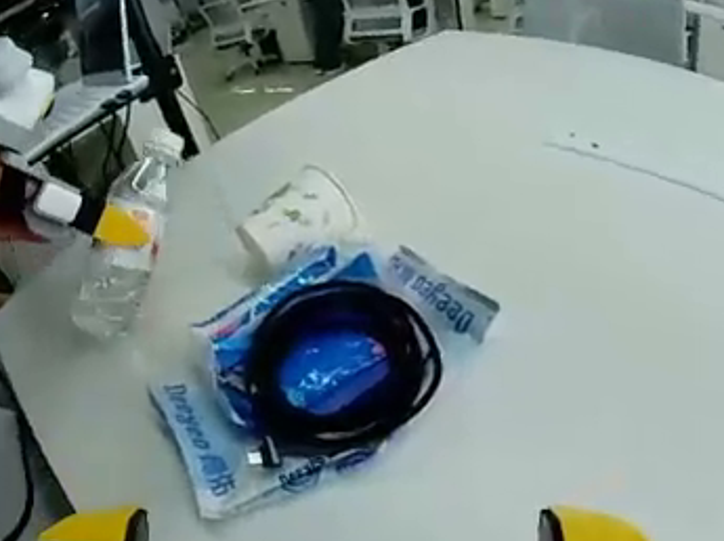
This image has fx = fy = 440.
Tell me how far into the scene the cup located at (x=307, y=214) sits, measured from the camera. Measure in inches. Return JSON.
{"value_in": 13.3}

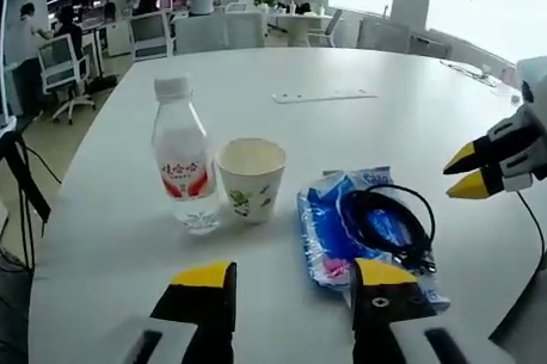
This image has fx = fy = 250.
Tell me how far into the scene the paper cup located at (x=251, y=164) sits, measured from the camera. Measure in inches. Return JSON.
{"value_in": 11.1}

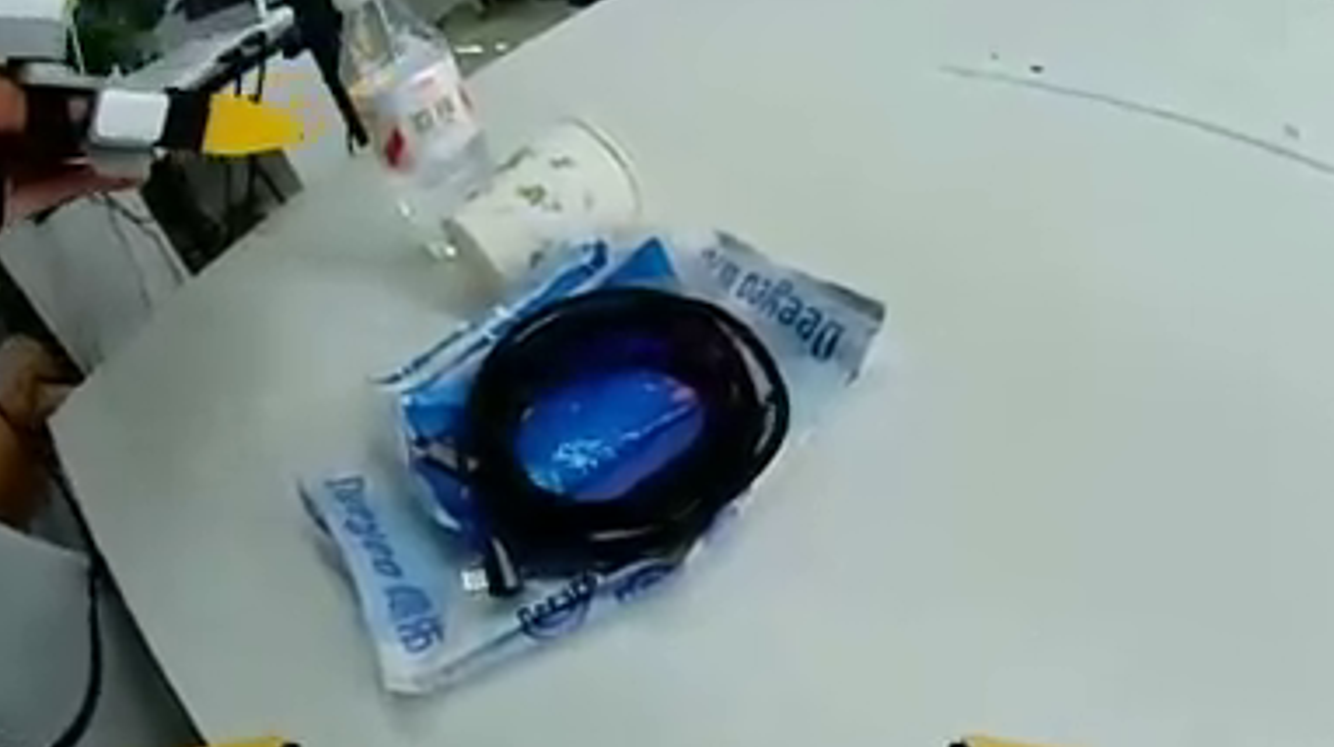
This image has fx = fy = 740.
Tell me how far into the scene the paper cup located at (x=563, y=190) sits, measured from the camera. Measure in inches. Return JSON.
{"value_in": 13.1}

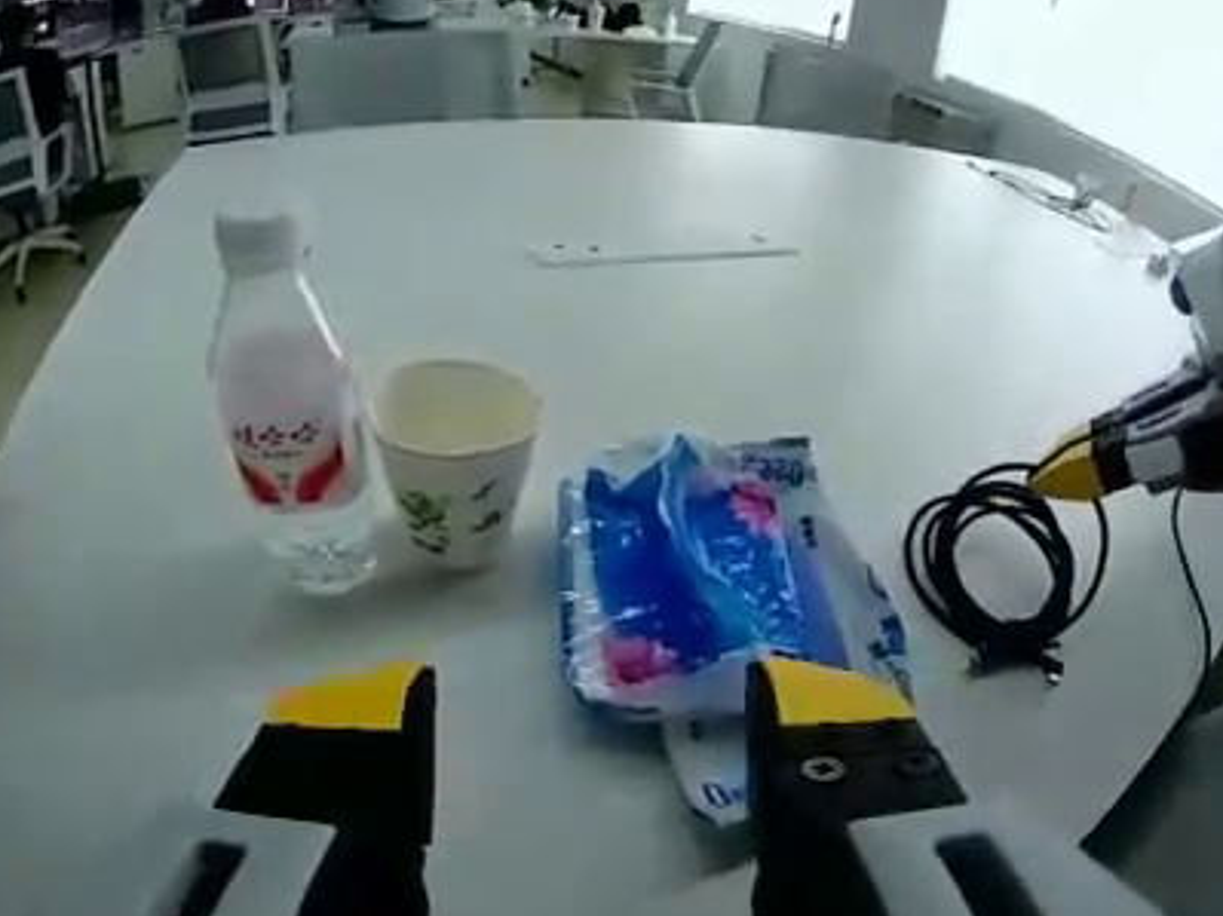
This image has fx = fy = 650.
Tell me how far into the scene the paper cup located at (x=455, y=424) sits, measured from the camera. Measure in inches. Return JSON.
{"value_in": 11.5}

